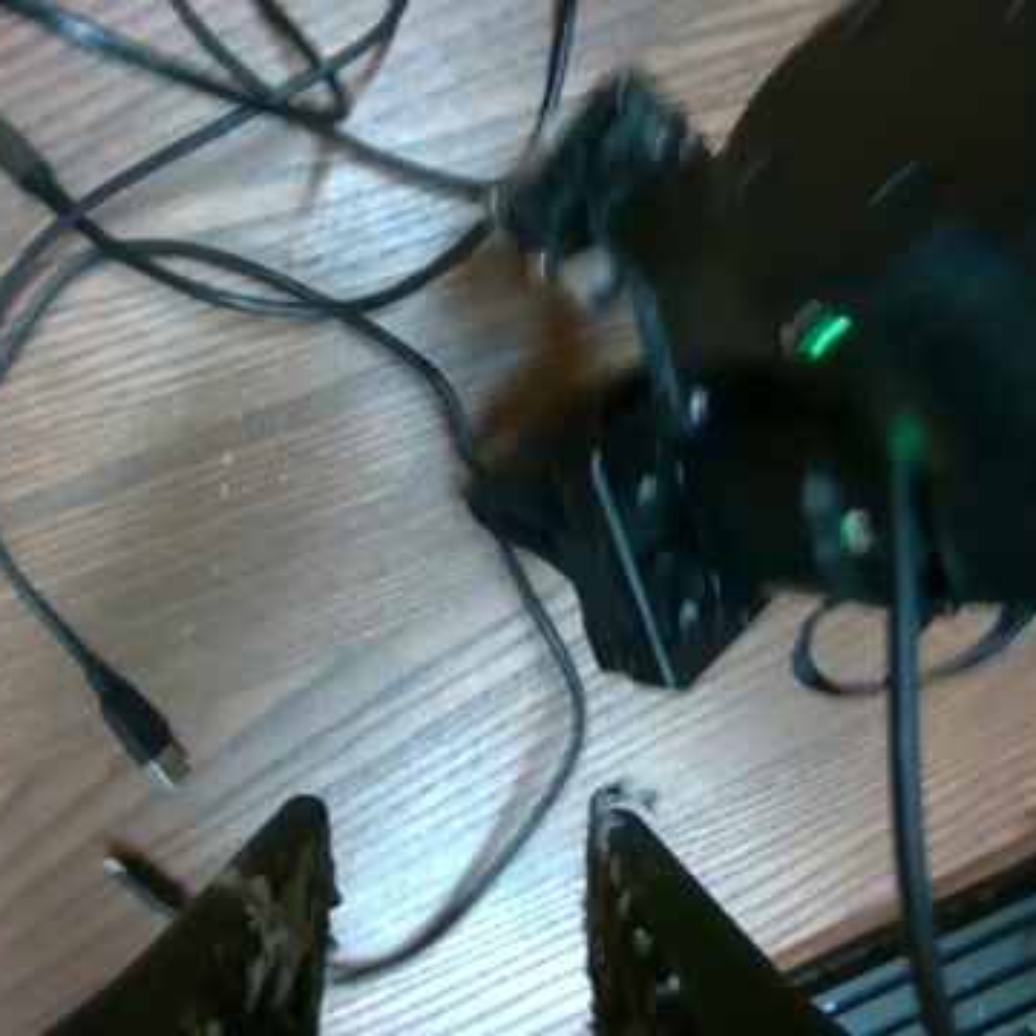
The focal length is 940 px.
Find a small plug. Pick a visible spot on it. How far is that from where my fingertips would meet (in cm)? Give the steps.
Where the fingertips would meet: pixel (465, 850), depth: about 9.5 cm
Small plug: pixel (136, 720), depth: about 32.9 cm
Forward = object depth - fingertip depth = 32.9 - 9.5 = 23.4 cm
Right of the fingertips: about -11.8 cm
Down from the fingertips: about 3.7 cm
Distance = sqrt(forward^2 + right^2 + down^2) = sqrt(23.4^2 + (-11.8)^2 + 3.7^2) = 26.5 cm
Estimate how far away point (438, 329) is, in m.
0.326
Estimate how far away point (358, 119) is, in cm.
30.9
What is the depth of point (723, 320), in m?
0.197
